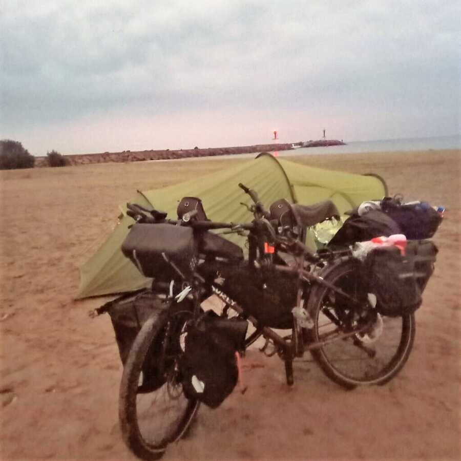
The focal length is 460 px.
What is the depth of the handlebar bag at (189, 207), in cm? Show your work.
Edge pixels: (176, 212), (205, 212)
Real size ≈ 17.9 cm
Size in pixels = 205 - 176 = 29 px
Distance = focal length × real size / size in pixels = 460 × 17.9 / 29 = 283.9 cm
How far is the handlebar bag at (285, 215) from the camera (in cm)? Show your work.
Edge pixels: (283, 198), (283, 227)
Real size ≈ 17.8 cm
Size in pixels = 227 - 198 = 29 px
Distance = focal length × real size / size in pixels = 460 × 17.8 / 29 = 282.3 cm
